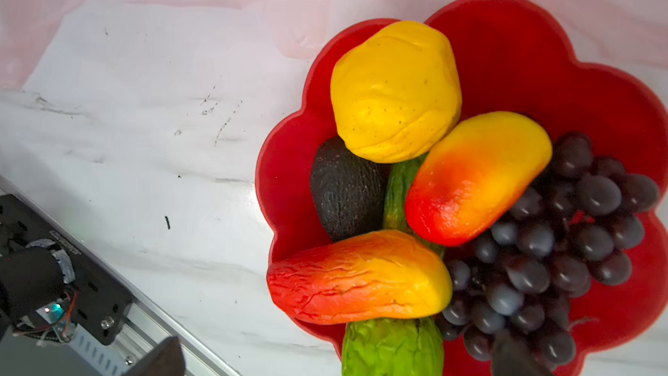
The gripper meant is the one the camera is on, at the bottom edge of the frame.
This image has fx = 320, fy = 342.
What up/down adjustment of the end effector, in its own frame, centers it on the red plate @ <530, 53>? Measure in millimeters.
Up: 64 millimeters

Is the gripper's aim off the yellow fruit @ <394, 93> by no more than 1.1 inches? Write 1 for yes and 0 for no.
0

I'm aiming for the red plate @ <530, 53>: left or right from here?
Right

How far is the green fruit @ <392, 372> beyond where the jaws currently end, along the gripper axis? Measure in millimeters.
51 millimeters

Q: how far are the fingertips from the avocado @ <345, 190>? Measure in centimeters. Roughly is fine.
12 centimeters

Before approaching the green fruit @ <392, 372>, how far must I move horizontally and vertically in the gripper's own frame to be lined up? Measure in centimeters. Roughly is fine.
Right: 3 centimeters, down: 9 centimeters

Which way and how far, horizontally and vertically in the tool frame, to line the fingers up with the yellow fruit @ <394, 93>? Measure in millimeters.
Right: 32 millimeters, up: 51 millimeters

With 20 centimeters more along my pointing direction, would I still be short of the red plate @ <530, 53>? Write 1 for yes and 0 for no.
0

